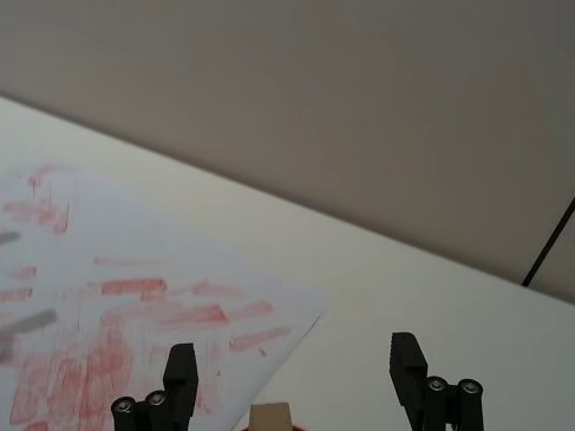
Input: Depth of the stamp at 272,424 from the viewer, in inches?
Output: Around 8.0 inches.
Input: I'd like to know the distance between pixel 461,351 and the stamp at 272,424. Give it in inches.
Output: About 6.0 inches, straight-line.
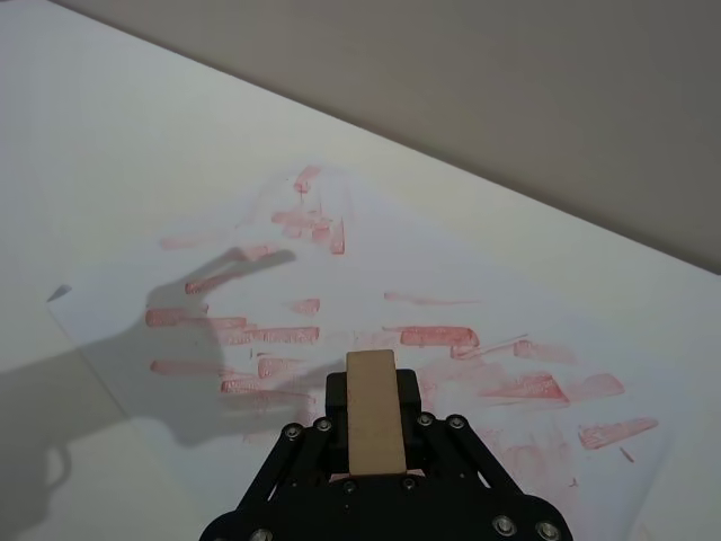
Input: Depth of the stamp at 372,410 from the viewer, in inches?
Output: Around 5.7 inches.
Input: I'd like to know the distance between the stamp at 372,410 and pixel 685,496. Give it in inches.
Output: About 6.0 inches, straight-line.
